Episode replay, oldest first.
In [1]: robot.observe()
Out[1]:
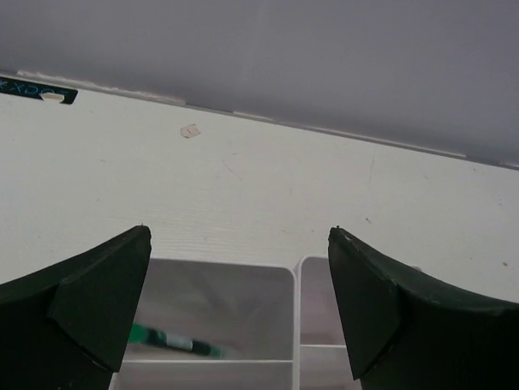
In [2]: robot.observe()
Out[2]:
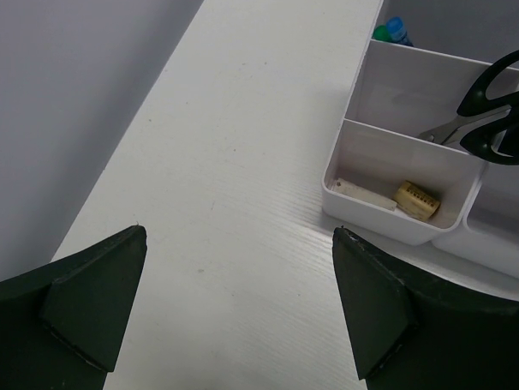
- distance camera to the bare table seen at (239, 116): 36.1 cm
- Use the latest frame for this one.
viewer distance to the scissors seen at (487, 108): 20.5 cm
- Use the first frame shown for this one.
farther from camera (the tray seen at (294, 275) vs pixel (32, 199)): pixel (32, 199)
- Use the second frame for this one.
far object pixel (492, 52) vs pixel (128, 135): pixel (128, 135)
